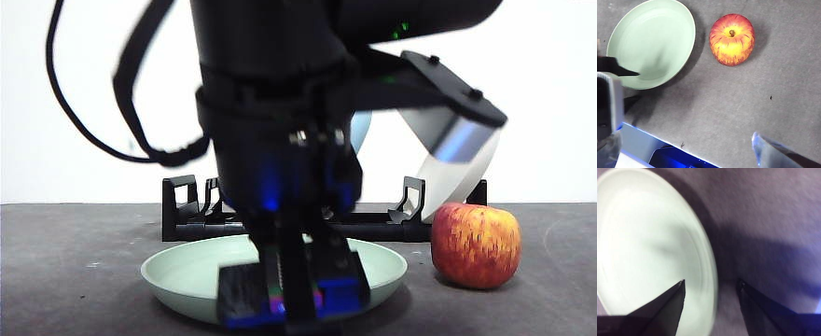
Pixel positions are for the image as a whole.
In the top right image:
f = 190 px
- direct distance the plate at 656,38–the apple at 732,40 (centimetres): 19.7
- farther from lens, the plate at 656,38 or the apple at 732,40: plate
- the apple at 732,40 physical width (centimetres): 6.7
